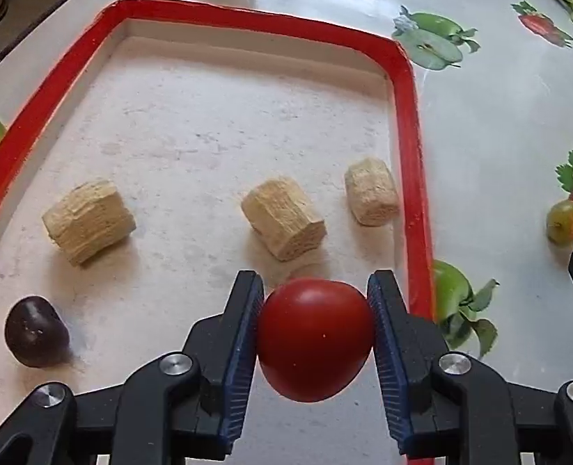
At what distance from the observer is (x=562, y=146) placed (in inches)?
10.66

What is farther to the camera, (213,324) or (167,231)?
(167,231)

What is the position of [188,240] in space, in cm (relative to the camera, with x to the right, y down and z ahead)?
(-4.6, 0.4, 19.8)

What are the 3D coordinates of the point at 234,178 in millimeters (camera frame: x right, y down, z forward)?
(-27, -27, 220)

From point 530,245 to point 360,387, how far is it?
0.13 meters

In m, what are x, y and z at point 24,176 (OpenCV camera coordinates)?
(-0.139, -0.025, 0.196)

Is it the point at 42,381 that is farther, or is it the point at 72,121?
the point at 72,121

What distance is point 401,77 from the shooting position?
255 millimetres

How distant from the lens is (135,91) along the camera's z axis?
0.24 metres

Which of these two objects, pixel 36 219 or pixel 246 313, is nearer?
pixel 246 313

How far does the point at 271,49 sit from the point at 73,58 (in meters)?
0.13

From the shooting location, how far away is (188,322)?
17.8cm

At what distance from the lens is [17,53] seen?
22.8 centimetres

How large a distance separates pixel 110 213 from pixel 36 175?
70mm

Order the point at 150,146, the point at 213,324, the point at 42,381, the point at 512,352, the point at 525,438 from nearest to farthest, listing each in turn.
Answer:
1. the point at 525,438
2. the point at 213,324
3. the point at 42,381
4. the point at 512,352
5. the point at 150,146

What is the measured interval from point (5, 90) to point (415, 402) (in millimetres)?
276

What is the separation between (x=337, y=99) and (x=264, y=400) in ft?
0.61

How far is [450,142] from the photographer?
25.8 cm

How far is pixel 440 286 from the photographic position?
205 millimetres

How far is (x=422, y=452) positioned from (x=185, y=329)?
126 millimetres

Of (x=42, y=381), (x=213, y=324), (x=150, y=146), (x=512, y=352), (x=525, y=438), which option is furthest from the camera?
(x=150, y=146)

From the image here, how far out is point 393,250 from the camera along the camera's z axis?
0.21m

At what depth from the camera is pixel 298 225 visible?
7.11 inches
